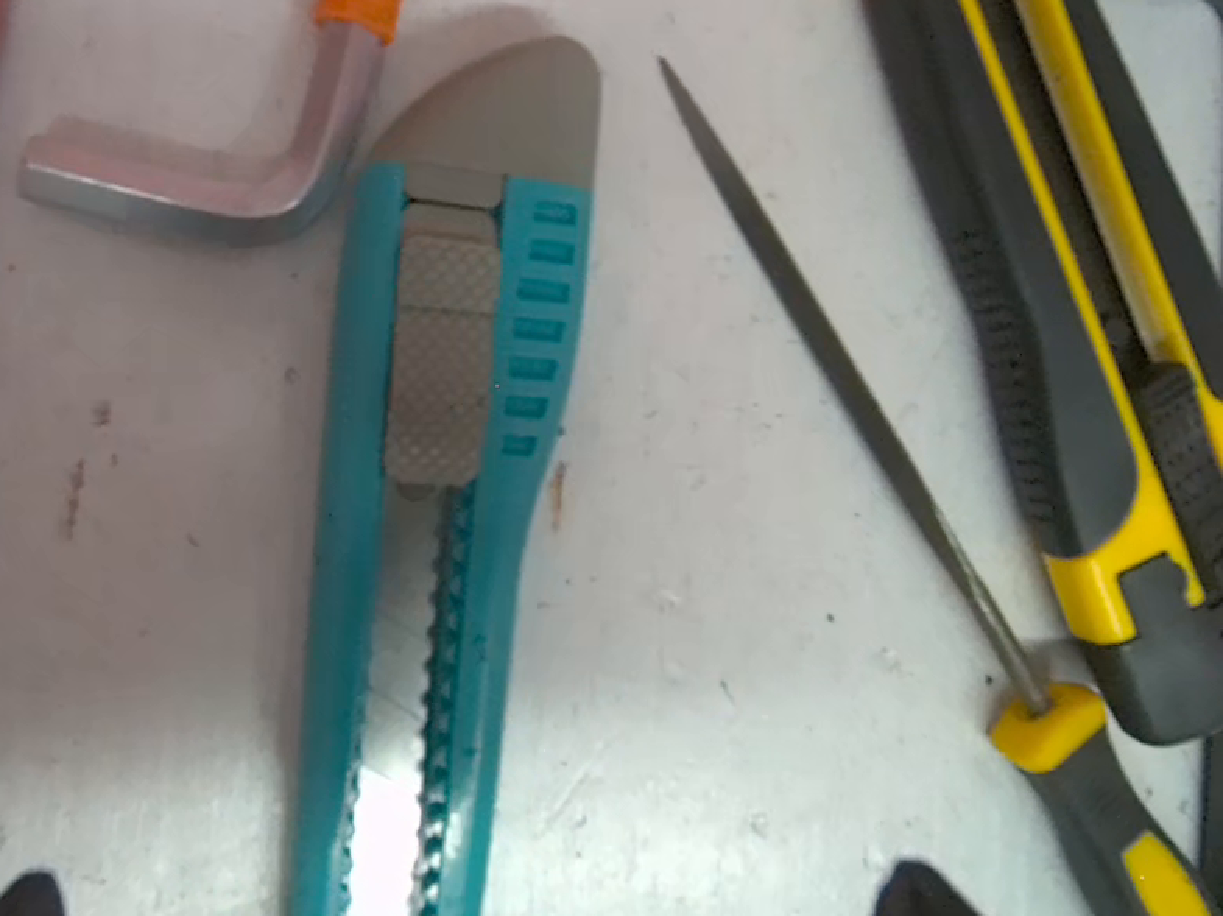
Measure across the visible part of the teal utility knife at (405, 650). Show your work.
Actual size ≈ 2.8 cm
Edges: (309, 636), (508, 665)
Size in pixels = √((508 − 309)² + (665 − 636)²) = 201 px
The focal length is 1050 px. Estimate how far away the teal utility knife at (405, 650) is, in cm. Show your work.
Distance from the camera = focal length × actual size / size in pixels = 1050 × 2.8 / 201 = 14.6 cm
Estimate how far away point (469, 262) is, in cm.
13.7
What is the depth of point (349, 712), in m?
0.14
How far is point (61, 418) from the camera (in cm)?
14.1
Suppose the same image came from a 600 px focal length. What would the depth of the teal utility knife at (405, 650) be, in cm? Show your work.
Distance from the camera = focal length × actual size / size in pixels = 600 × 2.8 / 201 = 8.4 cm
